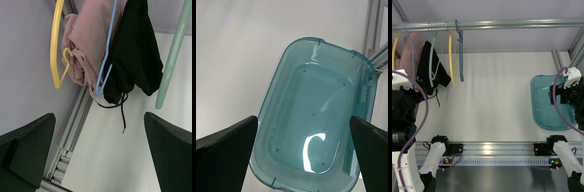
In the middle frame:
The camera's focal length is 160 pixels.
Q1. tcp to the teal bin @ (275,91) along the approach axis, how far
[centimetres] Leave out the unit.
A1. 17.6

Q2. what's the side-to-side gap from the fingers to the teal bin @ (275,91)
[centimetres]
A2. 7.3 to the left

